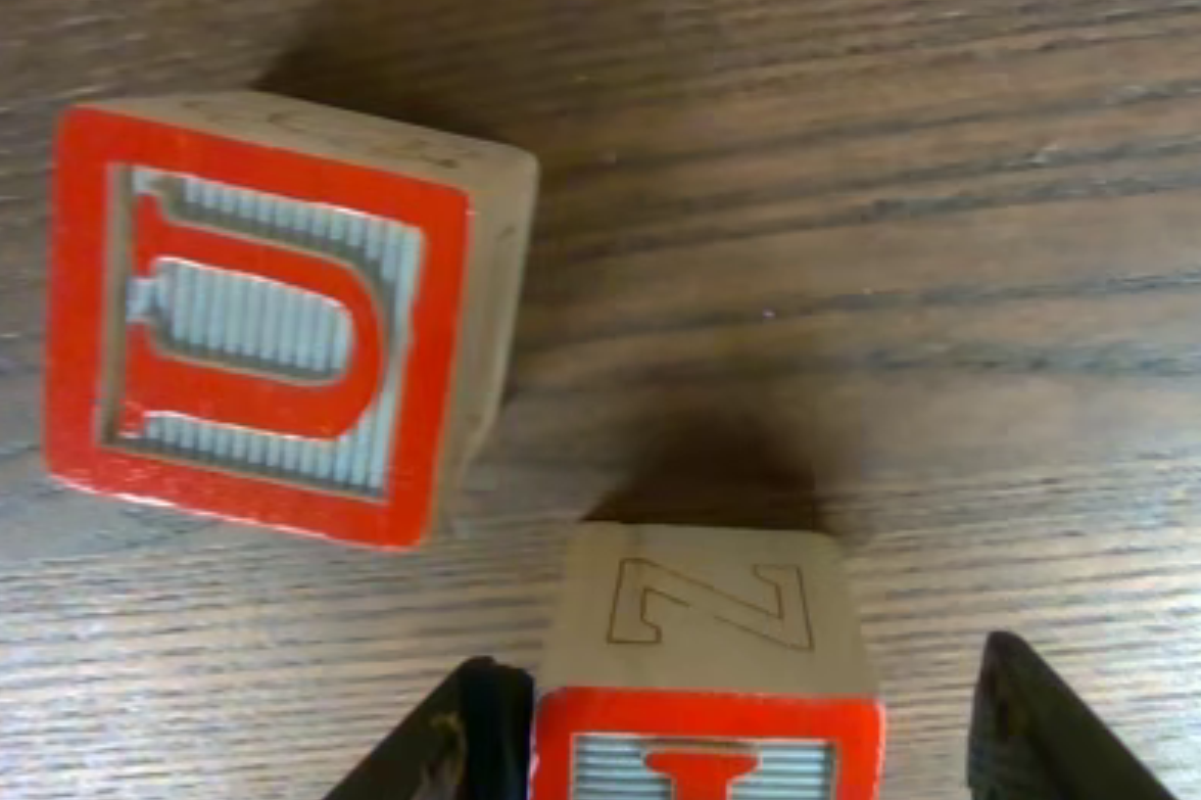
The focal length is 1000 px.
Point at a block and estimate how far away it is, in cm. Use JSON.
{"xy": [709, 712], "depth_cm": 8.2}
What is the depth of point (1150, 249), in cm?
10.3
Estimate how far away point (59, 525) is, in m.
0.11
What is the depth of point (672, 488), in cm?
11.0
